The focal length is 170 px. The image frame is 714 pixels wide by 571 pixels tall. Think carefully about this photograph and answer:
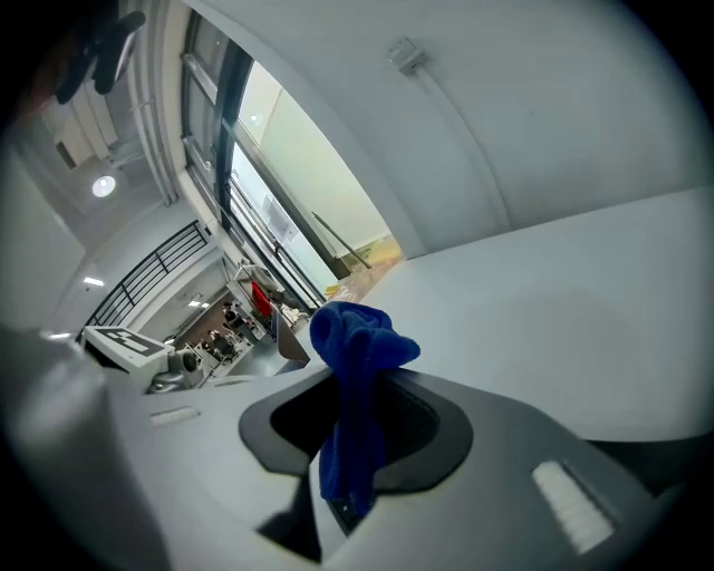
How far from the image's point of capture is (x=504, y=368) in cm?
12.3

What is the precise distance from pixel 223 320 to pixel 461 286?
514.7 cm

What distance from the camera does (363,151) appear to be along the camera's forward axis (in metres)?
0.460

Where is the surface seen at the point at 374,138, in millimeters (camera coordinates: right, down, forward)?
(44, -432, 420)

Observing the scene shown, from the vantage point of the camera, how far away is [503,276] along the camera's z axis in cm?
21.9

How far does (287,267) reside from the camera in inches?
83.40

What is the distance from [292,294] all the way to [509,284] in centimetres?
286.8

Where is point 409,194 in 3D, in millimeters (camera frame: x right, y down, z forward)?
(157, -272, 483)

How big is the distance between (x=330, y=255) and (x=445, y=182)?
1190 mm

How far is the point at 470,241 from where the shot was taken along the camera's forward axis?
1.528 ft

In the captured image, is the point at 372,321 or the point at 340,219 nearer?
the point at 372,321

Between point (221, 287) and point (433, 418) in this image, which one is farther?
point (221, 287)

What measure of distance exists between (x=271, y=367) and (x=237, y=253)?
238.9 cm

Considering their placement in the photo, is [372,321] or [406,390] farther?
[372,321]

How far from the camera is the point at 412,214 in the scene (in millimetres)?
521

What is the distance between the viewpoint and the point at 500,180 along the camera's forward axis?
316 millimetres

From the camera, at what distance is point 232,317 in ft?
12.174

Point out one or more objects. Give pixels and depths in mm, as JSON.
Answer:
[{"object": "cloth", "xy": [355, 356], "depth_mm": 94}]
